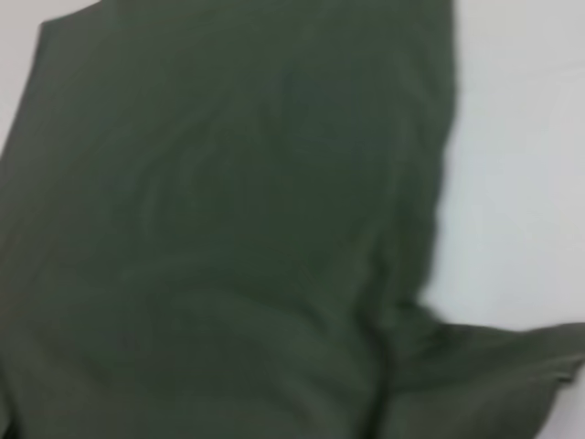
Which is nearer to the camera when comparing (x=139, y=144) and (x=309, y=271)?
(x=309, y=271)

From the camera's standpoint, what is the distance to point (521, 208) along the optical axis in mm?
327

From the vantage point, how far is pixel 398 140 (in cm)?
38.9

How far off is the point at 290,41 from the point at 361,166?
0.521 feet

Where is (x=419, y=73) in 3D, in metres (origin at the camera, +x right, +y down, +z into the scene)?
(0.088, -0.107, 0.405)

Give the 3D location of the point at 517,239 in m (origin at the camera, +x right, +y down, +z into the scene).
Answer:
(0.127, 0.010, 0.321)

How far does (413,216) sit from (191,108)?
253 millimetres

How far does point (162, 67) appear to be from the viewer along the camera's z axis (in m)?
0.561

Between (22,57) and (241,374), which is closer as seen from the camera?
(241,374)

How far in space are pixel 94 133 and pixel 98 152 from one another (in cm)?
2.9

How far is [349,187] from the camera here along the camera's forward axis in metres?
0.391

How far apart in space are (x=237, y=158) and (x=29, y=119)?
0.323 metres

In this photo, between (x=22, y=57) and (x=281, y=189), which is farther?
(x=22, y=57)

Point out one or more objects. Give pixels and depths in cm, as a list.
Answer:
- bench (521, 164): 33.8 cm

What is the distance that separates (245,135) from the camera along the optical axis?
463 millimetres

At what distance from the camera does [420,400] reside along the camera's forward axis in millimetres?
307

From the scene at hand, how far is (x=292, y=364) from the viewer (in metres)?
0.353

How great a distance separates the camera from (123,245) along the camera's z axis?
0.478m
